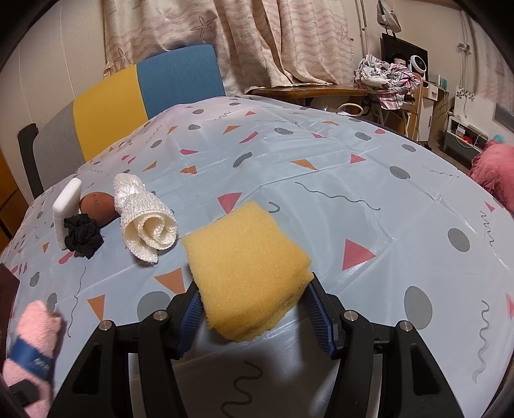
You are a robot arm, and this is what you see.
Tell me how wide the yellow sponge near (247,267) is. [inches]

~2.3 inches

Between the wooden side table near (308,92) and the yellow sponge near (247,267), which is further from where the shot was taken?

the wooden side table

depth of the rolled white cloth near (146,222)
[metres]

~0.145 metres

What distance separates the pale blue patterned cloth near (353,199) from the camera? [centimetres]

~17.6 centimetres

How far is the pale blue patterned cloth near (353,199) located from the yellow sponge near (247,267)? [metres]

~0.135 metres

